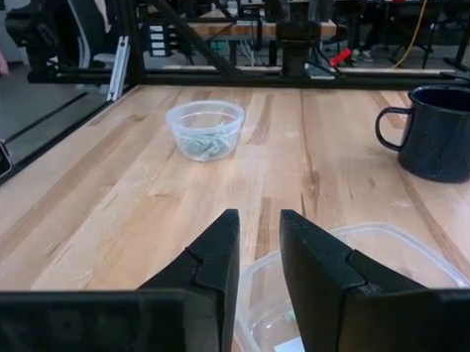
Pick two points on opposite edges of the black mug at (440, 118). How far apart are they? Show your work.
Actual size ≈ 12.4 cm
Endpoints: (410, 172), (458, 87)
Size in the image = sqrt((458 - 410)^2 + (172 - 87)^2) = 98 px
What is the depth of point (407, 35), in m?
3.35
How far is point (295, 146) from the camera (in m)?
0.48
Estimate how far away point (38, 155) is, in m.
0.47
